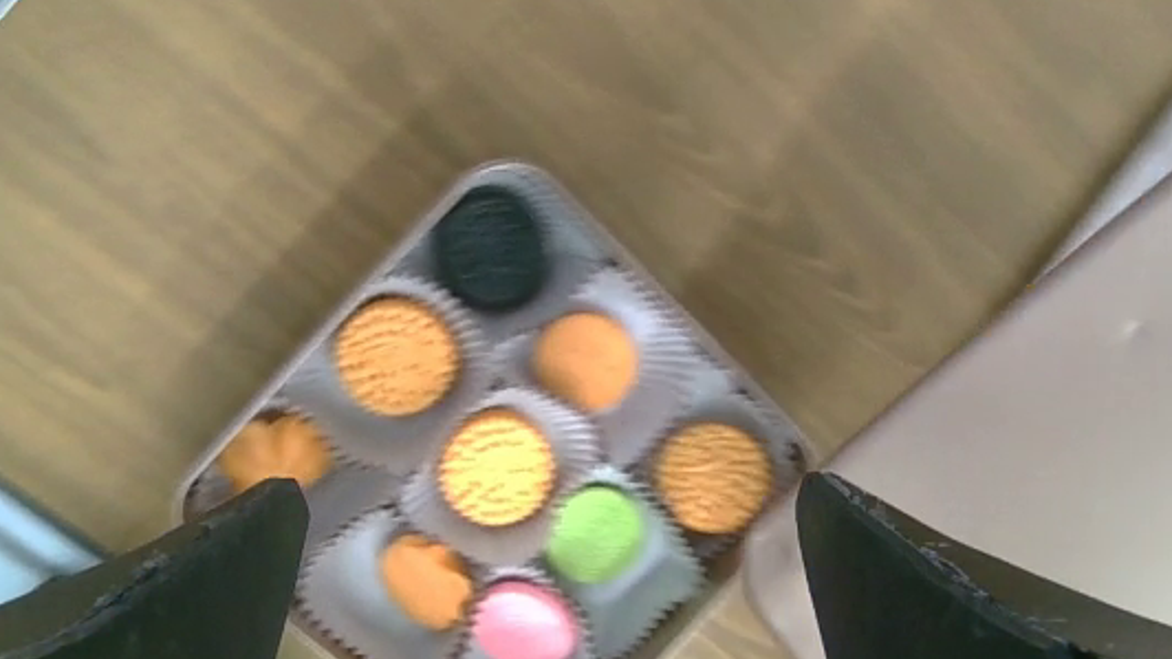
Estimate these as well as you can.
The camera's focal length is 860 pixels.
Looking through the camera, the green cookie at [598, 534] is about 37 cm away.
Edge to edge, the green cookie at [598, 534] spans 4 cm.
